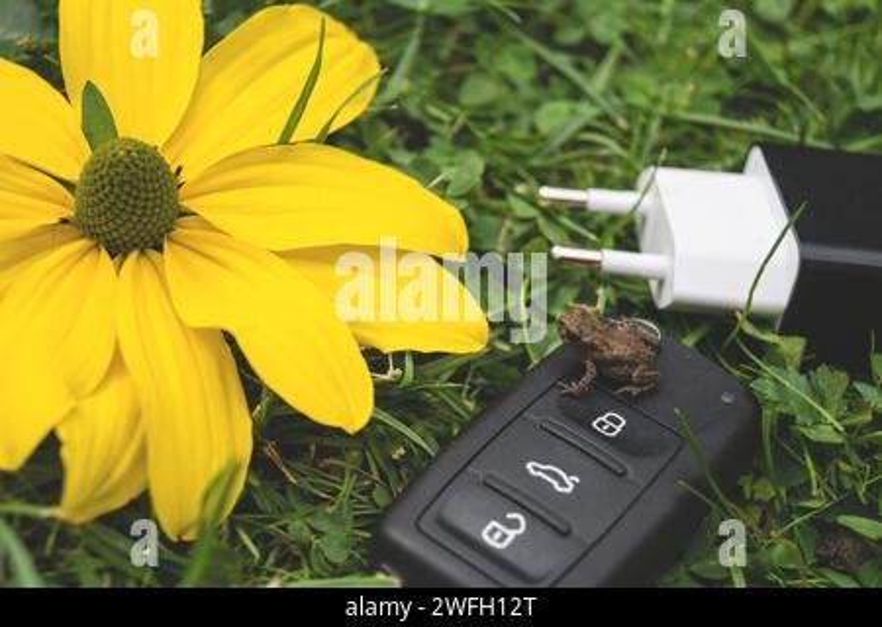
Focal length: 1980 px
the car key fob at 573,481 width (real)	1.2 inches
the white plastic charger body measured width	1.1 inches
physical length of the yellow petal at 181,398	1.5 inches
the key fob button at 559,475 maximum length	0.8 inches
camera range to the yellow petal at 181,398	10.5 inches
